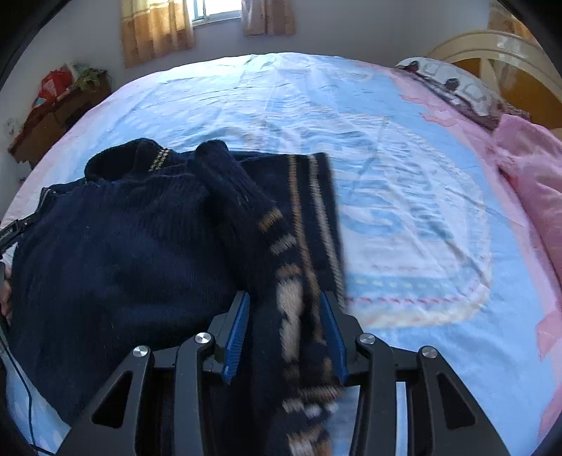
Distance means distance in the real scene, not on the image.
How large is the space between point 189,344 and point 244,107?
12.91 inches

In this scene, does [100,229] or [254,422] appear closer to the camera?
[254,422]

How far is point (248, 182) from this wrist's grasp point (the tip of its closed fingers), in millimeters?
77

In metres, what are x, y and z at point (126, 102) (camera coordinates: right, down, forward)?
(-0.473, -0.412, 0.412)

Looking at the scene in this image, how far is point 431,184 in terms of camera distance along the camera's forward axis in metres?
0.195

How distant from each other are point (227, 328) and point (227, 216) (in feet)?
0.219

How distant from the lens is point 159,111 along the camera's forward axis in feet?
1.020

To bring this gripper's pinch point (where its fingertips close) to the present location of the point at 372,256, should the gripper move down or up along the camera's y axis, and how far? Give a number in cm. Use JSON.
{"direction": "up", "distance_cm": 2.4}

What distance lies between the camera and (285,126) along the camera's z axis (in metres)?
0.246

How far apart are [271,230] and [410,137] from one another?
0.276 m

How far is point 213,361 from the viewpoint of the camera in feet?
0.217

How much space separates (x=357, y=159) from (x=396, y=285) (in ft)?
0.469

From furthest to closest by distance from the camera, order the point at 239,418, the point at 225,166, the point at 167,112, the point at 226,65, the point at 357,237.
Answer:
the point at 226,65, the point at 167,112, the point at 357,237, the point at 225,166, the point at 239,418

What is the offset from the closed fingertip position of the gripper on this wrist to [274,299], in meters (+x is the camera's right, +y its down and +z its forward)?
(-0.006, -0.006, -0.024)

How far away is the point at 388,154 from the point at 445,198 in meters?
0.085

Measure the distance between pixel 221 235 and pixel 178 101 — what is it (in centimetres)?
39.3

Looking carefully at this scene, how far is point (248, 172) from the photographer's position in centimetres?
16.3

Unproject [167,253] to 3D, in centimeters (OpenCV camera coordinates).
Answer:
(-7.1, 0.8, 11.6)

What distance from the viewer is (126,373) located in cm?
4.9

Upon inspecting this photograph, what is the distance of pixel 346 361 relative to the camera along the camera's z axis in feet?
0.215

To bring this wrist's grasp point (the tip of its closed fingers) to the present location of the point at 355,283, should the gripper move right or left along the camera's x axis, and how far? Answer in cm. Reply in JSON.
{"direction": "right", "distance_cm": 4.7}

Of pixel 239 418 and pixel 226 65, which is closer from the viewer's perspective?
pixel 239 418

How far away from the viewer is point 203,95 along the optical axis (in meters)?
0.339

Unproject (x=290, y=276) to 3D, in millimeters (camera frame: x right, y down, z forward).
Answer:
(3, 19, 110)

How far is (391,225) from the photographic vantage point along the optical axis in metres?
0.163

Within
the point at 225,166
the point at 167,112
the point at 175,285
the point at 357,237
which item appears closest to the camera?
the point at 175,285

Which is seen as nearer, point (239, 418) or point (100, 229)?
point (239, 418)
